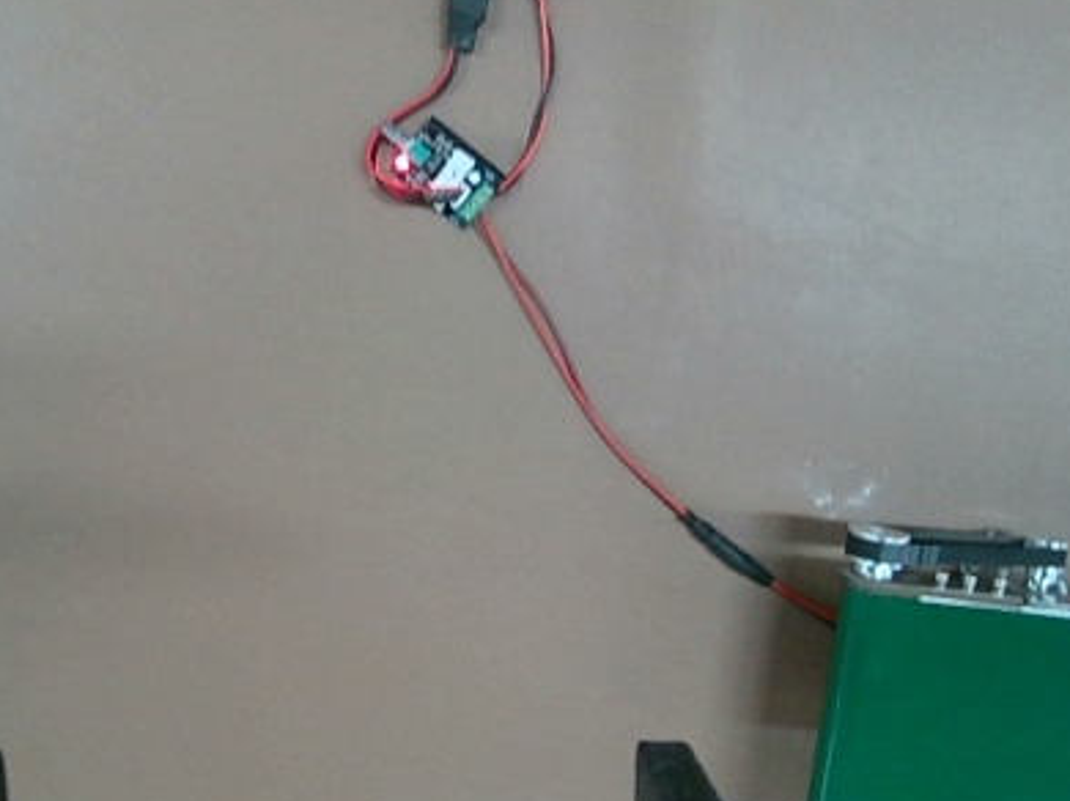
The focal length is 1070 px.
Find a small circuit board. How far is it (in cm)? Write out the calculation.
Pixel: (437, 163)
Edges: (407, 135), (484, 206)
Span in the image = √((484 − 407)² + (206 − 135)²) = 105 px
Real span ≈ 5.2 cm
Depth = focal length × real span / span in the image = 1070 × 5.2 / 105 = 53.0 cm
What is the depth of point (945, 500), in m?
0.564
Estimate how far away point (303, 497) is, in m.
0.564
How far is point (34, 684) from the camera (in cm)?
57.5
